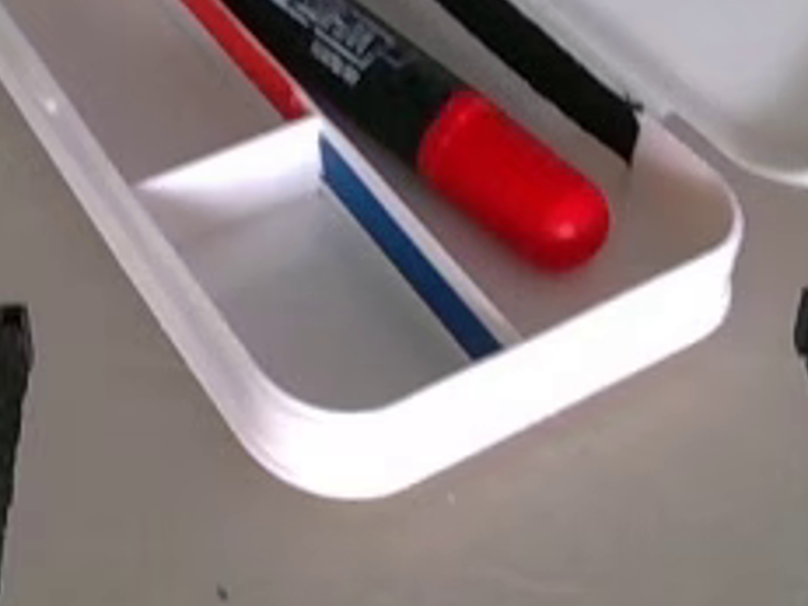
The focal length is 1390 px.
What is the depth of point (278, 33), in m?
0.26
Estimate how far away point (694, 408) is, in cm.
21.4
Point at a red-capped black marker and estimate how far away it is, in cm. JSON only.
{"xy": [341, 54], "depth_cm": 25.0}
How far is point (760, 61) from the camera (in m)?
0.23
